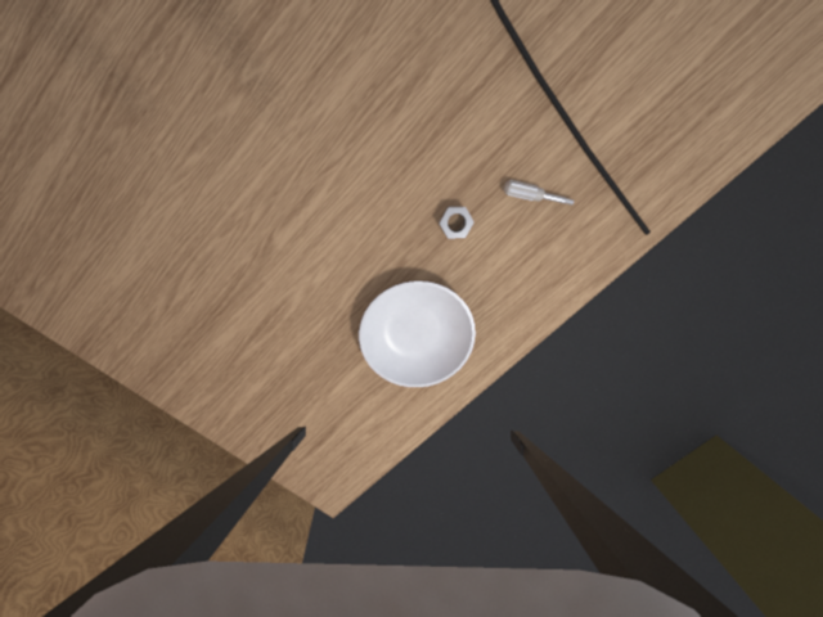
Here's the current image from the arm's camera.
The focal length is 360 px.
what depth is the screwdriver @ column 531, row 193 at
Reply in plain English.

It's roughly 15.2 in from the lens.

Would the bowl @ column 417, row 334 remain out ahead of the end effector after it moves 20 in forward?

no

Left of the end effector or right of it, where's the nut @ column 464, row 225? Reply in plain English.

Right, as far as I can tell.

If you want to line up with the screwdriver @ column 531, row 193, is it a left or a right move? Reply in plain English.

Right, that's it.

